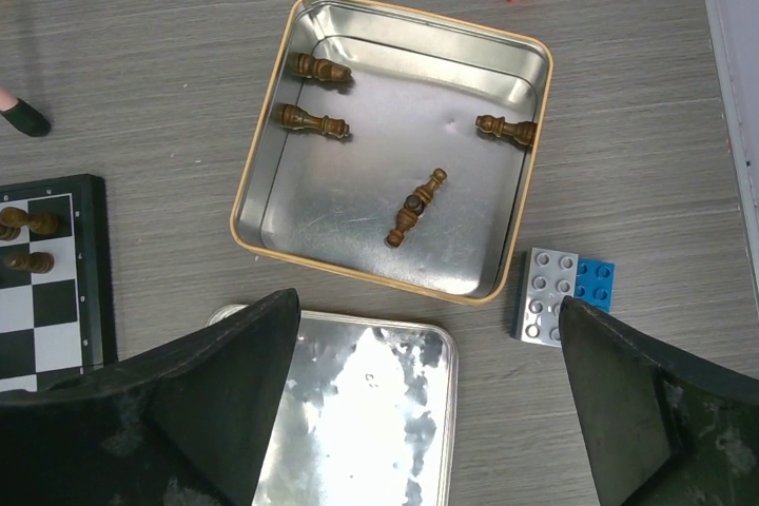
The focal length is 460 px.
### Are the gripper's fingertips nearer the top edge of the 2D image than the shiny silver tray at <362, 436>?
Yes.

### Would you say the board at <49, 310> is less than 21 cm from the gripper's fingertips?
No.

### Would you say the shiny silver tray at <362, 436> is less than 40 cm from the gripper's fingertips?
Yes.

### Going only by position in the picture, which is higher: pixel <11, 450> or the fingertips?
The fingertips.

